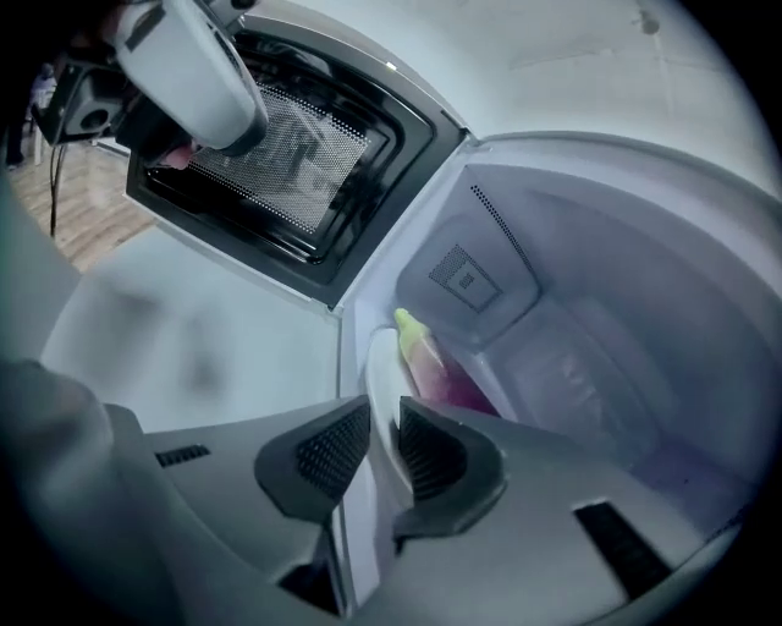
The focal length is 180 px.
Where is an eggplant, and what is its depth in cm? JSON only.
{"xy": [431, 361], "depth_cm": 13.9}
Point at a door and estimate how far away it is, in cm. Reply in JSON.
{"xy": [282, 152], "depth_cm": 12.9}
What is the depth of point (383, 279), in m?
0.198
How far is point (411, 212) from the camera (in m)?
0.163
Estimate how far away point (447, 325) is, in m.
0.282
